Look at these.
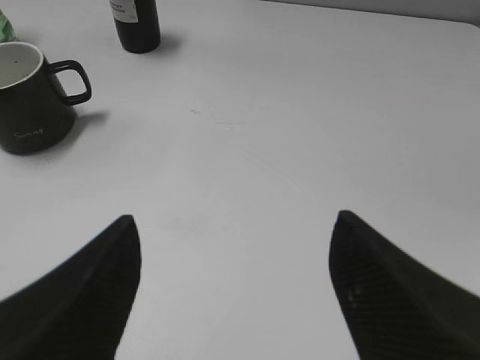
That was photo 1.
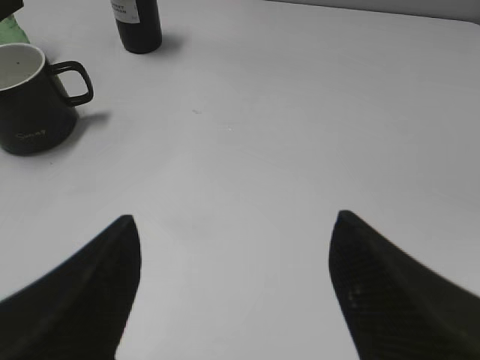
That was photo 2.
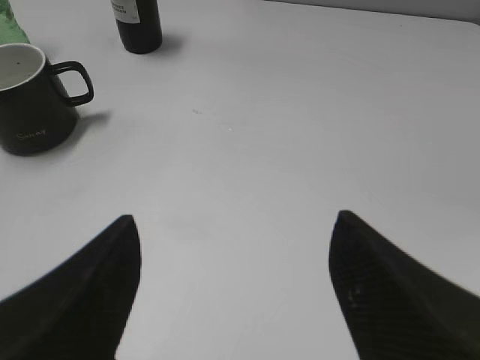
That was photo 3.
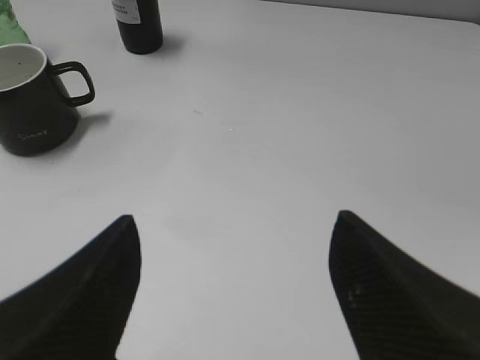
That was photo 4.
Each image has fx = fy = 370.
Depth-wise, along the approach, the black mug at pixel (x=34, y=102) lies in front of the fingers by 26.2 centimeters.
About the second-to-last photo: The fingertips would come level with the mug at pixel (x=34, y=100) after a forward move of 26.2 centimeters.
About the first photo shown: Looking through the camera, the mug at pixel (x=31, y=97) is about 36.0 centimeters away.
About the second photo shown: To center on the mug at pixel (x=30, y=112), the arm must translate left.
